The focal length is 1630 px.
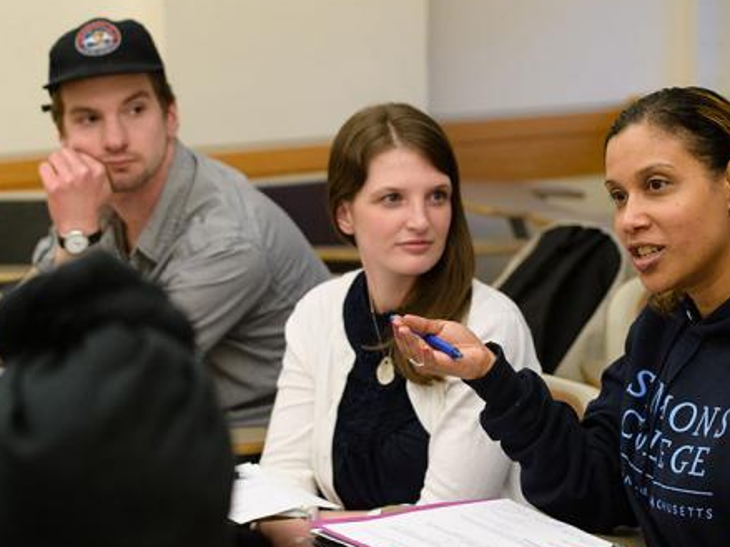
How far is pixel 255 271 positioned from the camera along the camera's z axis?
333 cm

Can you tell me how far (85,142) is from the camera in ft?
11.1

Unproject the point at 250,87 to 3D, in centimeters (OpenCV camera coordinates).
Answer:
(-35, -57, 501)

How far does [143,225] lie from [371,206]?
0.73 m

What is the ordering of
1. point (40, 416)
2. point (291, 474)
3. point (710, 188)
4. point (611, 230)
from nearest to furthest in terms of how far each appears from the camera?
point (40, 416)
point (710, 188)
point (291, 474)
point (611, 230)

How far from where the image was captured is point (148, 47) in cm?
338

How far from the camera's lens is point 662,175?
2.24 meters

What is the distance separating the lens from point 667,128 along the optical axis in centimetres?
225

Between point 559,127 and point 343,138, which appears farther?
point 559,127

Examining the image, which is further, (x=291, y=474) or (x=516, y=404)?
(x=291, y=474)

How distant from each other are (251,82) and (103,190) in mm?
1723

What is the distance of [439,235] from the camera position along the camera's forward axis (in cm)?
284

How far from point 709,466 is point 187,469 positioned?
124 cm

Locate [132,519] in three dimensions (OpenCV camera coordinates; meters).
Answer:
(-0.15, 0.15, 1.03)

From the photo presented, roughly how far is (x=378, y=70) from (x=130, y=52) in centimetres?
190

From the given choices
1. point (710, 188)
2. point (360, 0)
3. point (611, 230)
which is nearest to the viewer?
point (710, 188)

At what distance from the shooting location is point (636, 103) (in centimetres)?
231

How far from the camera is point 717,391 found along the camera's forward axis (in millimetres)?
2182

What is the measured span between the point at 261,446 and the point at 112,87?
0.82 m

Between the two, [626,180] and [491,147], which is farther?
[491,147]

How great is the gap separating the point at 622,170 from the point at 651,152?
49 mm

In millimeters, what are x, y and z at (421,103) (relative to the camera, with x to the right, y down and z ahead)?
(181, -543, 5225)

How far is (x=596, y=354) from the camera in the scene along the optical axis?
3477 millimetres
